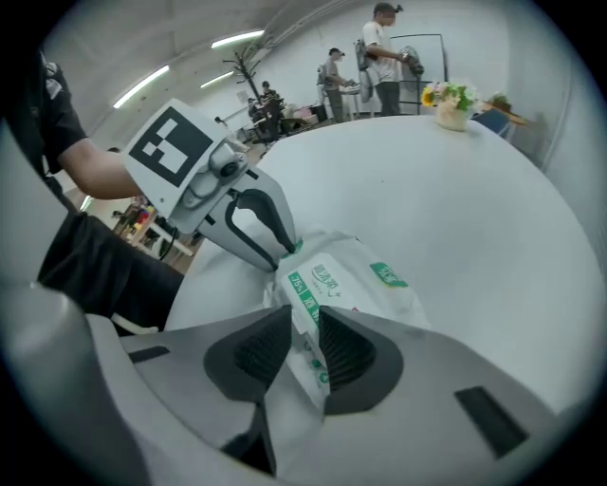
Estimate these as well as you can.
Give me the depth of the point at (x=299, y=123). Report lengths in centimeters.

242.6 cm

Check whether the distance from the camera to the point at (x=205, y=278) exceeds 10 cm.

yes

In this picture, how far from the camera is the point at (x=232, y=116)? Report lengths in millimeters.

4690 mm

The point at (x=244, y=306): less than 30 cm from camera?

yes

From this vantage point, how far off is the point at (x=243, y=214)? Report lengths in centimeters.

31.9 cm

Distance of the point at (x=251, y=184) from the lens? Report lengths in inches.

5.9 in

